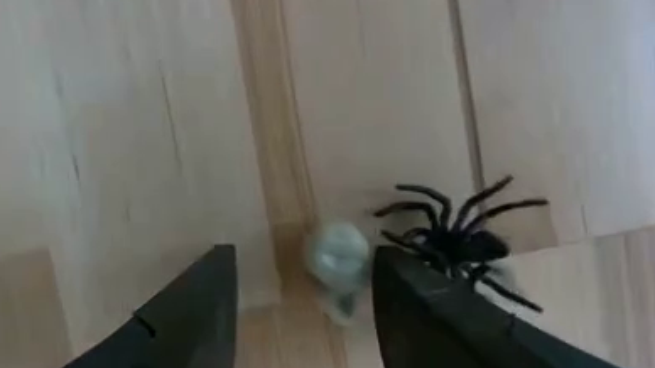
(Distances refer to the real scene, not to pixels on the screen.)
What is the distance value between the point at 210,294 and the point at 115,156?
0.126 ft

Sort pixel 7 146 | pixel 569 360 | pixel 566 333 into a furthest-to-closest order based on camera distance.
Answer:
pixel 566 333, pixel 7 146, pixel 569 360

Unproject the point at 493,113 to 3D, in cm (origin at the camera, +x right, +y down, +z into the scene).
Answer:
(3.4, -1.5, 11.8)

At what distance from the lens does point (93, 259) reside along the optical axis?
4.07 inches

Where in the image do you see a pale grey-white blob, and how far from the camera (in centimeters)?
(336,259), 11.3 centimeters

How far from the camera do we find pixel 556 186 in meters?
0.122

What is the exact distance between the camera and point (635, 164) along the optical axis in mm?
125

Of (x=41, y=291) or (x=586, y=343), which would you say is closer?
(x=41, y=291)

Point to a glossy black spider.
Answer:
(458, 242)

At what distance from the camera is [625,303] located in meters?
0.128

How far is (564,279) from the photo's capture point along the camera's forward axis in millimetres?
124

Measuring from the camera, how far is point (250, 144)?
0.108m

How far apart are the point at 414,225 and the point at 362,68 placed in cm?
3.4

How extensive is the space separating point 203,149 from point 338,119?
1.09 inches

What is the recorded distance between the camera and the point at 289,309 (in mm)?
113

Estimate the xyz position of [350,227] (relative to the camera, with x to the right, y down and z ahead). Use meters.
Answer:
(0.004, 0.009, 0.114)

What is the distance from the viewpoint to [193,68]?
0.104 m

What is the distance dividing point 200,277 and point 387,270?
0.109 ft

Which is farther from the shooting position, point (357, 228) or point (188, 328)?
point (357, 228)
